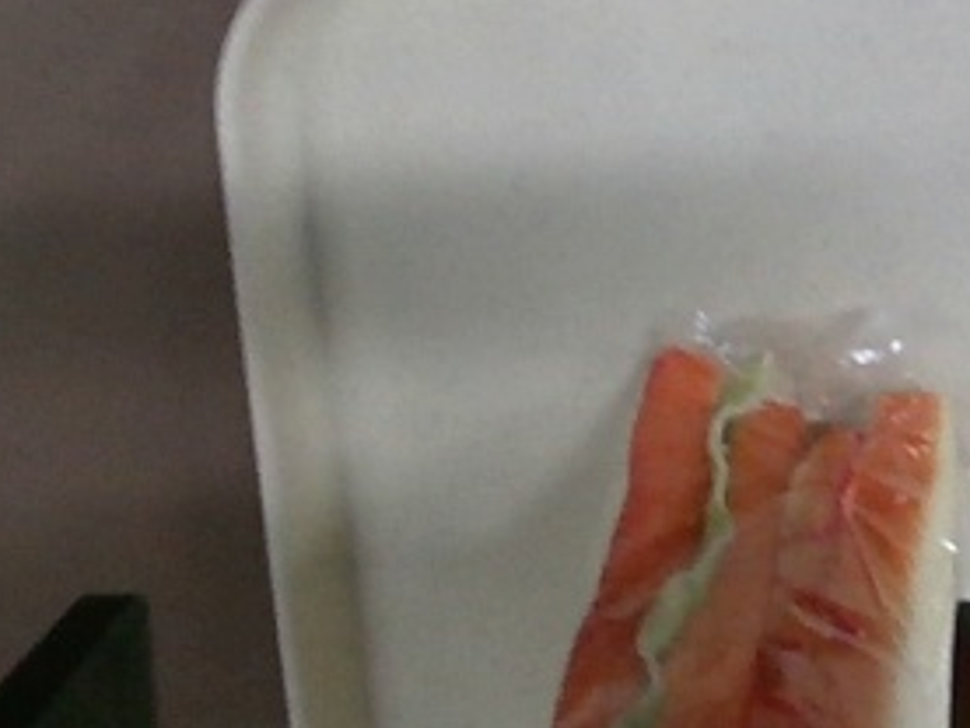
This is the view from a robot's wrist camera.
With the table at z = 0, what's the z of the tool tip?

8.1 centimetres.

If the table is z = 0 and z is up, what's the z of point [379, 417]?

0.0 centimetres.

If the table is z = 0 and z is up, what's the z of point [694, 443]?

2.0 centimetres.

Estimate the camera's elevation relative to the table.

23.7 centimetres.

